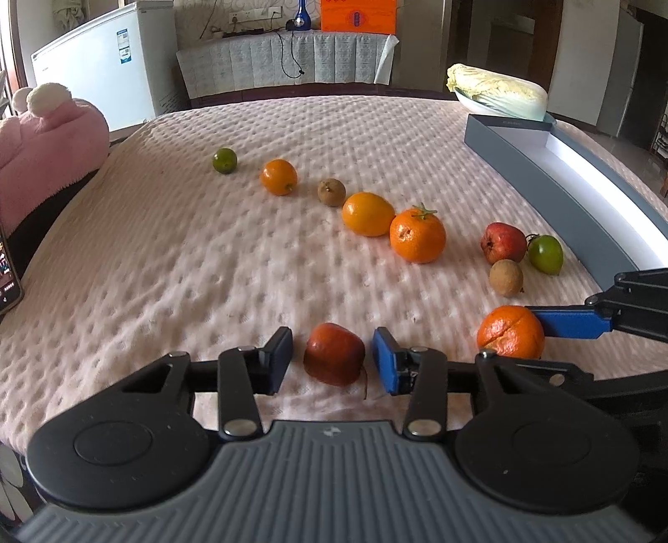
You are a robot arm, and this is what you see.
Suppose a pointer is wrongly resting on the cabbage instead of the brown round fruit at 335,353. To fix it, should it slide left or right in the picture?
left
Suppose the brown round fruit at 335,353 leans over sideways onto the cabbage. Which side of the brown round fruit at 335,353 should be propped, left or right, camera's view?
right
If this photo were flipped horizontally, which side would the green tomato at 546,253 be on, right or left?
left
Suppose a sound pulse were emitted from the camera. Which would it hit later, the brown round fruit at 335,353 or the cabbage?
the cabbage
